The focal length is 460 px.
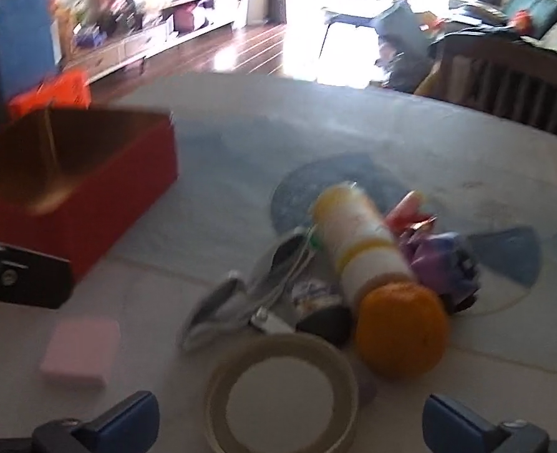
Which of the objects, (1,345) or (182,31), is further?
(182,31)

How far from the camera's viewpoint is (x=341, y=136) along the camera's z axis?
0.540 metres

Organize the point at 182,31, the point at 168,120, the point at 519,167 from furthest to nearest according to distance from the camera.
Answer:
the point at 182,31 → the point at 519,167 → the point at 168,120

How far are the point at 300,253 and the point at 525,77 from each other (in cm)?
116.8

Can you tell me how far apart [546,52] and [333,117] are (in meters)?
1.726

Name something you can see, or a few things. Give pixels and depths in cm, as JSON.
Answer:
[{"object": "tape roll", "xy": [281, 412], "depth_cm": 19.1}]

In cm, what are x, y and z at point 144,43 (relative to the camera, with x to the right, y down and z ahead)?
(-93.7, -131.0, 301.4)

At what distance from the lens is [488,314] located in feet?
1.020

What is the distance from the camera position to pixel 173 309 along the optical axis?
30.8 centimetres

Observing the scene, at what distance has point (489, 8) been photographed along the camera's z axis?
3.588 metres

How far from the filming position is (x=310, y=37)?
4243 mm

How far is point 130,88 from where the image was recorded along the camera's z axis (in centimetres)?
289.9

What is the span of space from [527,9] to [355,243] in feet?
11.944

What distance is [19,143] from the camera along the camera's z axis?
0.408m

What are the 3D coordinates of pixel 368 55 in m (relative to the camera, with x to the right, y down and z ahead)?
(0.694, -1.362, 3.460)

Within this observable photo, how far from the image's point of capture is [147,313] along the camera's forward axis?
0.305 meters

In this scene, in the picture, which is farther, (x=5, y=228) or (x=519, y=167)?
(x=519, y=167)

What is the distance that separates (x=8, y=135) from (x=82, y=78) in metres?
2.216
